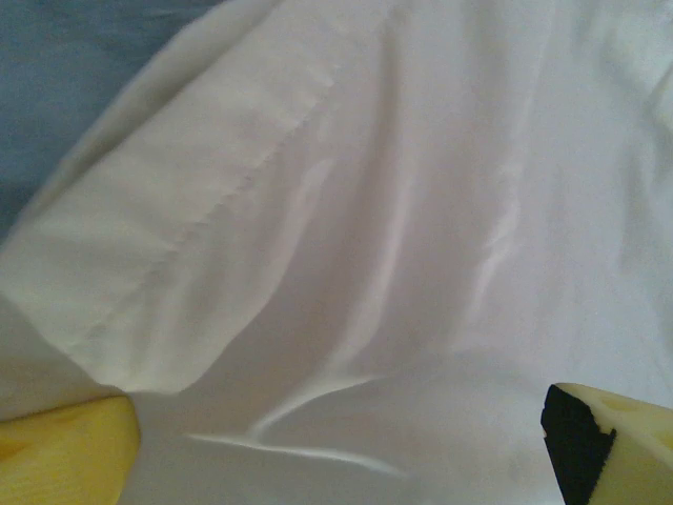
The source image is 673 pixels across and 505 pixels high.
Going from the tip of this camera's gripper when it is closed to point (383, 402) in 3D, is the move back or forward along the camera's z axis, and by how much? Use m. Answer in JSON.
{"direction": "forward", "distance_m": 0.038}

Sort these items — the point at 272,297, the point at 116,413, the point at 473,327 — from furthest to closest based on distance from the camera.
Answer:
the point at 473,327 → the point at 272,297 → the point at 116,413

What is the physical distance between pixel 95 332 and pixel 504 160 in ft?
0.457

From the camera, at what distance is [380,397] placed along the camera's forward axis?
0.131 meters

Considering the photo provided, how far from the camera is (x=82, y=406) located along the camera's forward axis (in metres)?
0.084

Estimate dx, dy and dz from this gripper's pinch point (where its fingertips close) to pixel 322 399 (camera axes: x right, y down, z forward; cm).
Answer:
(-0.4, 0.7, 2.6)

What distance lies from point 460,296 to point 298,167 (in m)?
0.075

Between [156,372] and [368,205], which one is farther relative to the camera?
[368,205]

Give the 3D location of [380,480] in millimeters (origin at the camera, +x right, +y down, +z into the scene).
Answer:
(16, 74, 134)

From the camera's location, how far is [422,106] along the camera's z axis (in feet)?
0.427

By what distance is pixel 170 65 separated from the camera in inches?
3.72

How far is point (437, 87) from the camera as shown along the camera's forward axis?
5.22 inches

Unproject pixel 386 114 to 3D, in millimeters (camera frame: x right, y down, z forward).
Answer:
(17, -42, 124)

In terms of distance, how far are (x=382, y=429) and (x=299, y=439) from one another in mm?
30

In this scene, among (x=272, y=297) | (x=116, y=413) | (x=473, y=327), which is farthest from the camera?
(x=473, y=327)

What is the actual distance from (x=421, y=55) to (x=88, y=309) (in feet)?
0.380

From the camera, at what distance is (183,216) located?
0.095m

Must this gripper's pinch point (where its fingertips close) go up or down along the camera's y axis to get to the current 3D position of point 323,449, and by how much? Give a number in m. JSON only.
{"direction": "down", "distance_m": 0.023}

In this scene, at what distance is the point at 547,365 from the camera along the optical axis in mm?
173

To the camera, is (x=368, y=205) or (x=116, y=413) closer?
(x=116, y=413)

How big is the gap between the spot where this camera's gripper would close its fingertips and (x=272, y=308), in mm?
30

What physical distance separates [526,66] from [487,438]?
0.141 metres

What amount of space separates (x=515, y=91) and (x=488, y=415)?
0.122m

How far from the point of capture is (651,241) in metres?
0.207

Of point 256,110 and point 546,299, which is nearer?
point 256,110

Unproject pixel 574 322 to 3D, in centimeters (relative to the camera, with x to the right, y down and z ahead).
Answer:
(10.7, 3.0, 18.1)

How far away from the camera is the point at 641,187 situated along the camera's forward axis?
19.8 centimetres
